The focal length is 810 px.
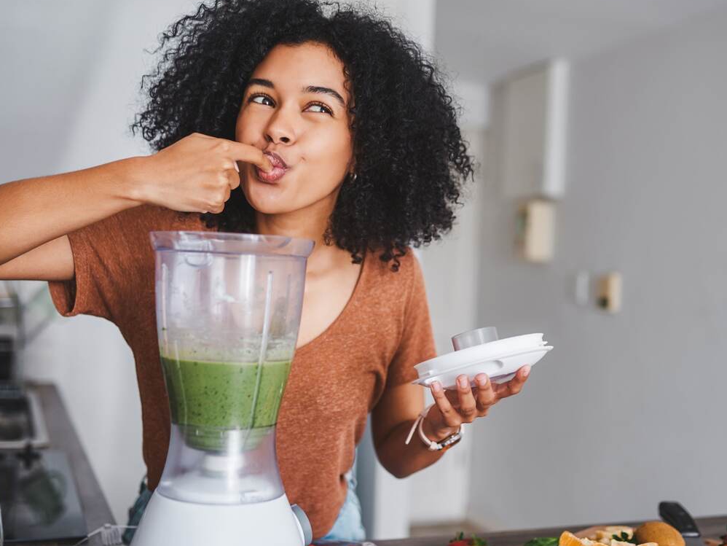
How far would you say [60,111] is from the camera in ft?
7.70

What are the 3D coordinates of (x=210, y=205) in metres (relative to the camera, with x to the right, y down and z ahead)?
(-0.17, -0.07, 0.88)

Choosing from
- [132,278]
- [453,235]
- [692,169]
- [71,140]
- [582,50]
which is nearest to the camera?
[132,278]

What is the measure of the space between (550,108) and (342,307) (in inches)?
103

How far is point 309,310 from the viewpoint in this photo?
1255 mm

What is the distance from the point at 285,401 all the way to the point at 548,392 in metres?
2.62

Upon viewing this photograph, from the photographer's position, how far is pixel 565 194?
11.9 feet

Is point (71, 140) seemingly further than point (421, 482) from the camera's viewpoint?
No

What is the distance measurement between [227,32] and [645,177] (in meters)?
2.27

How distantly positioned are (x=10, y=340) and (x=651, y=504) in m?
2.31

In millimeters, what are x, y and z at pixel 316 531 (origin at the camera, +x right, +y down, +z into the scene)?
(-76, 417, 1305)

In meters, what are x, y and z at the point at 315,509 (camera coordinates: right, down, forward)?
(-0.08, 0.38, 1.29)

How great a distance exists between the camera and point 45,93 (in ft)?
7.67

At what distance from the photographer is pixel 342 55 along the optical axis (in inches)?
46.8

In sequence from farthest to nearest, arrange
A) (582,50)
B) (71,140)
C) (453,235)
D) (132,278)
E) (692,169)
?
1. (453,235)
2. (582,50)
3. (692,169)
4. (71,140)
5. (132,278)

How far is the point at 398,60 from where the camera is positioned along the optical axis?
1242mm

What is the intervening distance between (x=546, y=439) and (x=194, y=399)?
123 inches

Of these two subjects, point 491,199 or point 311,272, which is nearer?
point 311,272

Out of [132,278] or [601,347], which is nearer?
[132,278]

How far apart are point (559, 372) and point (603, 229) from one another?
67 cm

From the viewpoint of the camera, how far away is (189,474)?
74cm

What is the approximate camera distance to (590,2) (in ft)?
9.13

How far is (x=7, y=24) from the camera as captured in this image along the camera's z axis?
229 centimetres
